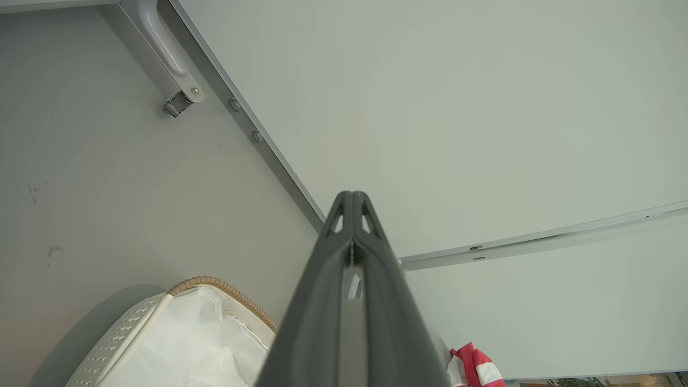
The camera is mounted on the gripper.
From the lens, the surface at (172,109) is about 47 centimeters away.
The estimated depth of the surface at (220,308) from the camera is 38 centimeters.
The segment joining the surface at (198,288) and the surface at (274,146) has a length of 44 centimeters.
